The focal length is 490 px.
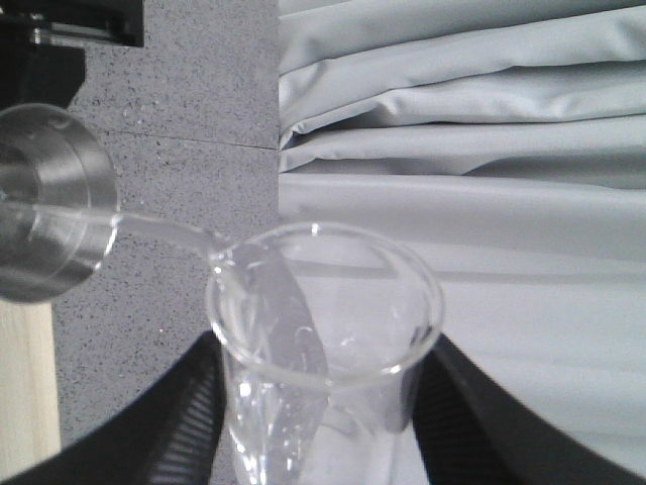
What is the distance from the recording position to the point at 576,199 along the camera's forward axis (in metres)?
0.463

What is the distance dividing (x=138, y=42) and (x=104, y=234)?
0.079m

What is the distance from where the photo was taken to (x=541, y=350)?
0.533m

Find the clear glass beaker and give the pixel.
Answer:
(323,334)

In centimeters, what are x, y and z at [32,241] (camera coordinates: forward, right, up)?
(12.4, -7.3, -0.3)

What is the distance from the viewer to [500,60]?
18.05 inches

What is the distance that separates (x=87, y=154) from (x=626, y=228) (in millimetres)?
484

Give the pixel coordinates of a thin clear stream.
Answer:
[163,230]

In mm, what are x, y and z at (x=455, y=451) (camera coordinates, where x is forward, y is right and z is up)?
(88, 23, -39)

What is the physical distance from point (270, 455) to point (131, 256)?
0.884 ft

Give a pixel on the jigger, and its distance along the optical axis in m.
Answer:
[50,216], 0.126 m

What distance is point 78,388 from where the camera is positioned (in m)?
0.319

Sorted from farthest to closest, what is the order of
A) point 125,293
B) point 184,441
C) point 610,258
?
point 610,258
point 125,293
point 184,441

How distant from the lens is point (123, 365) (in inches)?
14.09

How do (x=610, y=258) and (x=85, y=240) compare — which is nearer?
(x=85, y=240)

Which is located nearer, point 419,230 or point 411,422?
point 411,422

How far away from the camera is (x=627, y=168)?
46.4 cm

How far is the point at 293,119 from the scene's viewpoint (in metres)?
0.563

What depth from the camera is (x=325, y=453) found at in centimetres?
12.6

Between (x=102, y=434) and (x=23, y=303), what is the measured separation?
0.059 meters
